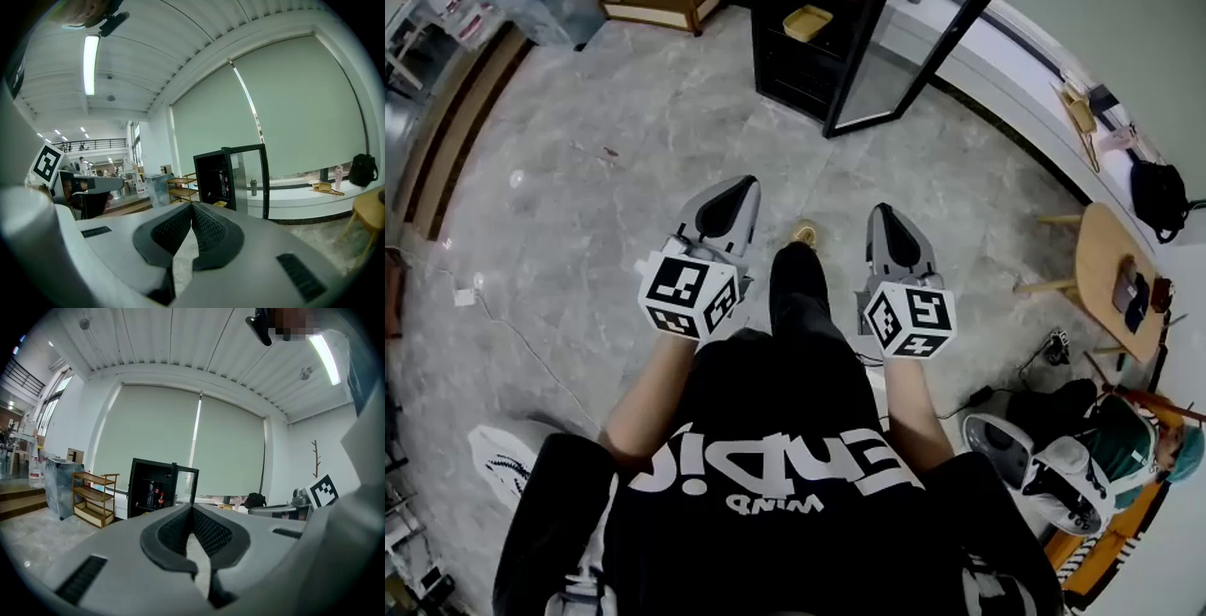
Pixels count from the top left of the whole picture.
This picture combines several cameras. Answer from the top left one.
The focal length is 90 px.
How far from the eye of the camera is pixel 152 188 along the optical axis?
5.730ft

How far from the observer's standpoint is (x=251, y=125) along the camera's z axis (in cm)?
114.1

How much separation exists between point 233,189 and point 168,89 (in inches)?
99.74

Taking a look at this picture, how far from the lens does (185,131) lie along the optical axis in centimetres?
207.9

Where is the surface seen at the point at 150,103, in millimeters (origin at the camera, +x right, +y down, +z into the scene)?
(-1356, -1697, 2550)

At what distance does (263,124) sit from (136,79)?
8.737 ft

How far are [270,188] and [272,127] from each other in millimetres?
831

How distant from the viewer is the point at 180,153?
2255 millimetres

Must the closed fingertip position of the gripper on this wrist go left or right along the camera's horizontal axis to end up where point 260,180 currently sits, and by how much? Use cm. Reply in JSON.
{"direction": "right", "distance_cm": 60.5}

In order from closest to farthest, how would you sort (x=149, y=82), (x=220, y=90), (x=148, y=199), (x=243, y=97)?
(x=243, y=97) < (x=220, y=90) < (x=149, y=82) < (x=148, y=199)

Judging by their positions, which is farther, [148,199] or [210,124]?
[148,199]

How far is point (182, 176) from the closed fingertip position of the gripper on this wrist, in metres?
2.22

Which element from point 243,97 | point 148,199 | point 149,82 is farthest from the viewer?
point 148,199

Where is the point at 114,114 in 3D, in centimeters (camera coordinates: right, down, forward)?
(-251.1, -130.5, 221.0)

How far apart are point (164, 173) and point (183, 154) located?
69.4 cm

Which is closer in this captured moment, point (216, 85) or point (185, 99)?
point (216, 85)

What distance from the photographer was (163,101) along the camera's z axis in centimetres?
228.5

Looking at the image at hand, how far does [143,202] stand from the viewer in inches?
83.78

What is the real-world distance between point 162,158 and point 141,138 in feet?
6.92

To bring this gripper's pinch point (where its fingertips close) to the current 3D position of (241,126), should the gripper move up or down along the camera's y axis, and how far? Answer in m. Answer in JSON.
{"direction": "up", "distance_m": 0.498}

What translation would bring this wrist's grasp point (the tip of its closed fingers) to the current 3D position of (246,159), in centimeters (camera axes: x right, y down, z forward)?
(45.0, -2.2, 56.2)

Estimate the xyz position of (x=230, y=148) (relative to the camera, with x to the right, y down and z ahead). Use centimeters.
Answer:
(27.4, -4.6, 61.7)

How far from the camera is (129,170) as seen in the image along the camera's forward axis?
261.7cm

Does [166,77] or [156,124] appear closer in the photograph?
[166,77]

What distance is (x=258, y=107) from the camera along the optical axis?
40.26 inches

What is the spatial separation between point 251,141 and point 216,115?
2.451ft

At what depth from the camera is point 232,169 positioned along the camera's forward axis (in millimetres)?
638
